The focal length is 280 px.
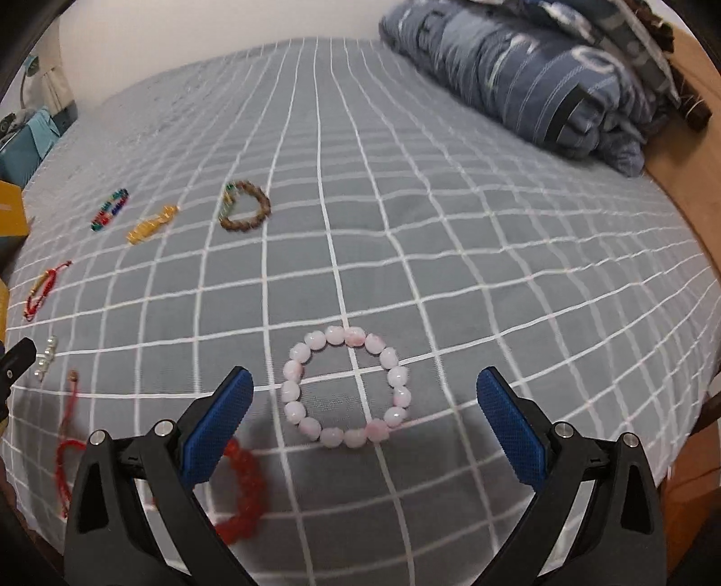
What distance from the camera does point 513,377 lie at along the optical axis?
154mm

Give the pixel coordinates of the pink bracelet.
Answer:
(346,388)

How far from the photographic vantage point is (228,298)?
17.1 centimetres

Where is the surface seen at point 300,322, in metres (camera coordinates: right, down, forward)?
(-0.042, 0.018, 0.167)

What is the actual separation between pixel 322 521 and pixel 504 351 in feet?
0.485

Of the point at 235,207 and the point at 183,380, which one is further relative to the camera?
the point at 235,207

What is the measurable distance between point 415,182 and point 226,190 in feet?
0.597

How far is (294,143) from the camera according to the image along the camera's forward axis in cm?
30.4

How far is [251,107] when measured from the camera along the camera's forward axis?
16.50 inches

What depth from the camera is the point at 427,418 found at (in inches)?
5.54

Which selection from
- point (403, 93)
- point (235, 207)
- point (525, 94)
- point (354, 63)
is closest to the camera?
point (235, 207)

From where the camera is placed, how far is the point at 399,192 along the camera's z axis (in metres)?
0.243

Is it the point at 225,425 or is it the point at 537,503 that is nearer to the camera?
the point at 537,503

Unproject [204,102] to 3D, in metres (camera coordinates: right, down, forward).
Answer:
(-0.391, -0.458, 0.460)

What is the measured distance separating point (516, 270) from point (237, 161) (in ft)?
1.035

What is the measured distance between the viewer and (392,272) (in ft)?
0.634

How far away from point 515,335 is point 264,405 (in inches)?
6.50

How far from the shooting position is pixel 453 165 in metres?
0.276
